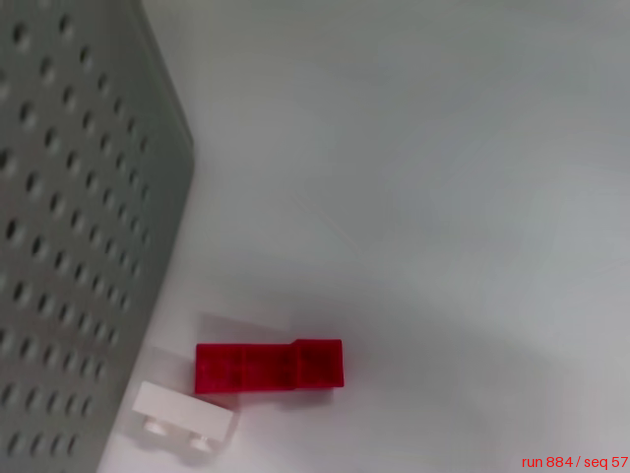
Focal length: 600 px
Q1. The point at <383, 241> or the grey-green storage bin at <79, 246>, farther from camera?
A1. The point at <383, 241>.

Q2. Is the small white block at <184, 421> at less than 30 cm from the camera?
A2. Yes.

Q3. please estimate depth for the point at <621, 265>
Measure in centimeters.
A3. 20.7 cm.

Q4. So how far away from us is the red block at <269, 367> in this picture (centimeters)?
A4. 19.5 cm.

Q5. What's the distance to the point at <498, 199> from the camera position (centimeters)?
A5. 21.7 cm.

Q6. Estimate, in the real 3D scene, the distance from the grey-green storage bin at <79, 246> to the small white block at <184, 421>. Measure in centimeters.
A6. 7.1 cm.

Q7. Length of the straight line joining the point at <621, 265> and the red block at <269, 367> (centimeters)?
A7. 12.5 cm.

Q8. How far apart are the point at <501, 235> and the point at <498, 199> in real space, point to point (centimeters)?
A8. 1.4 cm.

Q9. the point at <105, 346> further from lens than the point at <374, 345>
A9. No.

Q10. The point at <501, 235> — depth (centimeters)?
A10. 21.2 cm.

